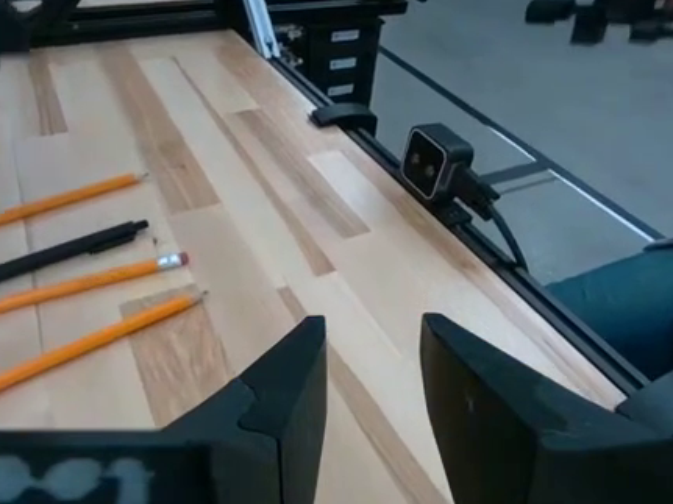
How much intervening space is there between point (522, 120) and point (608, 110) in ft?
1.737

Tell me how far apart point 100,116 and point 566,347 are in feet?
1.426

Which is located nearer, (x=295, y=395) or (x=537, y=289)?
(x=295, y=395)

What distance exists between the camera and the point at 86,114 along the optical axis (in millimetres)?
468

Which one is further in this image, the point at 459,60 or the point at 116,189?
the point at 459,60

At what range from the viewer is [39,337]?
277 mm

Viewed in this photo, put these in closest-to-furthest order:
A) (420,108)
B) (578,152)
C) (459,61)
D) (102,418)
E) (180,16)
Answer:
(102,418)
(180,16)
(578,152)
(420,108)
(459,61)

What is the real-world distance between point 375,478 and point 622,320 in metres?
0.369

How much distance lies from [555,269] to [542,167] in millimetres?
627

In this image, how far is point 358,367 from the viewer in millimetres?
281

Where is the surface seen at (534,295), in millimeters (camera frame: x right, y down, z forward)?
(131, 29, 336)

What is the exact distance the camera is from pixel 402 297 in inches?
12.80

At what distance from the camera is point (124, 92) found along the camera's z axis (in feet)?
1.664

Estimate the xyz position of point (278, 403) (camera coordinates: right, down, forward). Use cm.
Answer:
(-0.8, 2.0, 6.7)

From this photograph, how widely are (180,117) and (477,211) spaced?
29.1 centimetres

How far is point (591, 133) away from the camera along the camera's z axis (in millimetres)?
2299

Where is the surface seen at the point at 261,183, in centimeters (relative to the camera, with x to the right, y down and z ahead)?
(-6.0, -5.5, 40.6)

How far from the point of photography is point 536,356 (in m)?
0.298

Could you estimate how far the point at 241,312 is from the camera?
0.303m

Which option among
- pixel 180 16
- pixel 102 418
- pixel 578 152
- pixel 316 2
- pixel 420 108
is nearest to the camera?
pixel 102 418

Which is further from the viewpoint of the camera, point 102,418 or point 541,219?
point 541,219

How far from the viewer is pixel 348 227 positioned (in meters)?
0.373

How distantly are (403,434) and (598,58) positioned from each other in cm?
345.7
